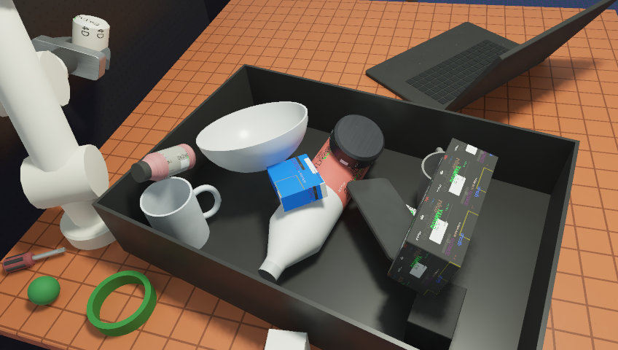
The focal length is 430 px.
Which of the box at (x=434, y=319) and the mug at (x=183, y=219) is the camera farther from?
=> mug
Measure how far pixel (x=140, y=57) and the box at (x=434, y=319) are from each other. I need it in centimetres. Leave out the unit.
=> 103
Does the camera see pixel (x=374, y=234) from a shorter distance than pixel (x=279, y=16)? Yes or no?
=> yes
